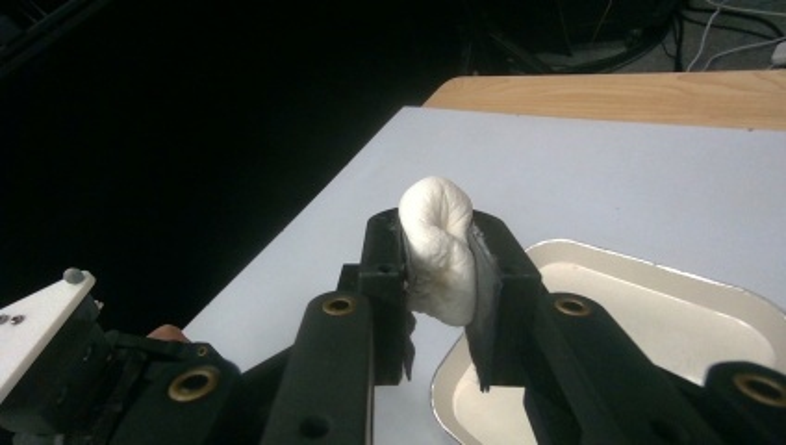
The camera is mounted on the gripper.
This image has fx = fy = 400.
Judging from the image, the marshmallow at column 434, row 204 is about 0.042 metres long.
